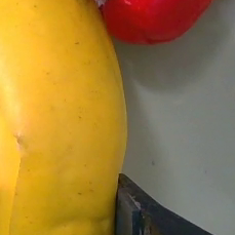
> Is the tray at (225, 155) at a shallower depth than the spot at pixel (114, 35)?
No.
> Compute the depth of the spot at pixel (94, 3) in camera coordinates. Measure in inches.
5.6in.
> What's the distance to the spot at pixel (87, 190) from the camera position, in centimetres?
11.9cm.
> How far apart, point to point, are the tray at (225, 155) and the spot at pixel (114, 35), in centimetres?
7.3cm.
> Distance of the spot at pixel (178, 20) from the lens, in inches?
6.0in.
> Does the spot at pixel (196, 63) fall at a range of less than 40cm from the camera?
Yes.
